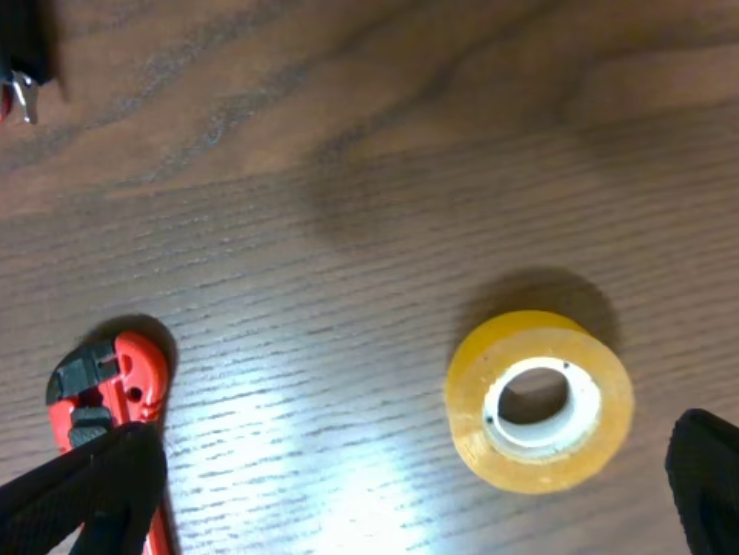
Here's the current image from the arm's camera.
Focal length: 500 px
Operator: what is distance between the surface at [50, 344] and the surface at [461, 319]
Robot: Roughly 0.136m in a straight line.
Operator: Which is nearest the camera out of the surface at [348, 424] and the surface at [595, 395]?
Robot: The surface at [595, 395] is nearer.
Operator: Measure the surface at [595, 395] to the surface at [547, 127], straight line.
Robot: It's about 0.083m.
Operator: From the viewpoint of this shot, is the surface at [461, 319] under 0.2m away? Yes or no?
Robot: Yes
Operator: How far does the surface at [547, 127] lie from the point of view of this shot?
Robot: I'd estimate 0.149m.
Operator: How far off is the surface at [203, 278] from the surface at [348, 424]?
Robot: Close to 0.068m.
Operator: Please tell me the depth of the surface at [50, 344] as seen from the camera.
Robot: 0.171m, roughly.
